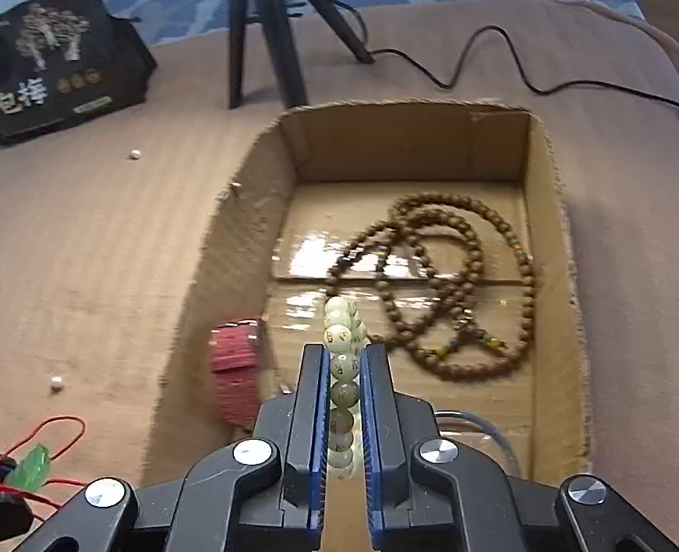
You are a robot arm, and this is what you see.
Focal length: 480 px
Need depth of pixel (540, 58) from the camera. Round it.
~35 centimeters
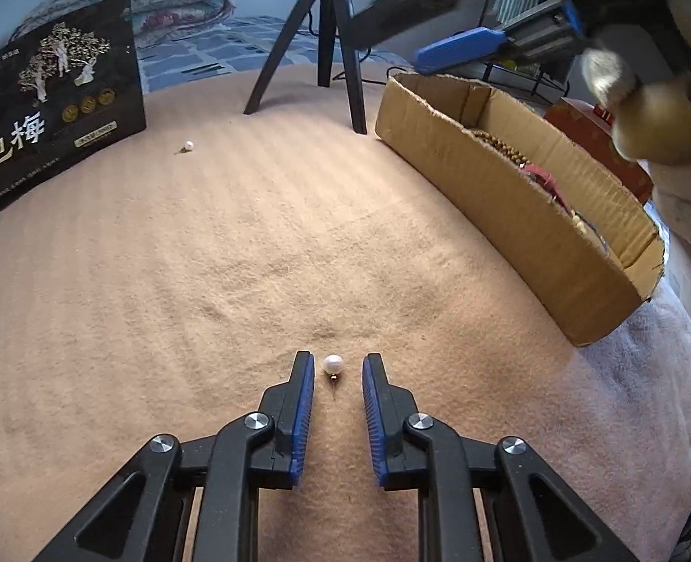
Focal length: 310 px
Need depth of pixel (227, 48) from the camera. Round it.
~50 centimeters
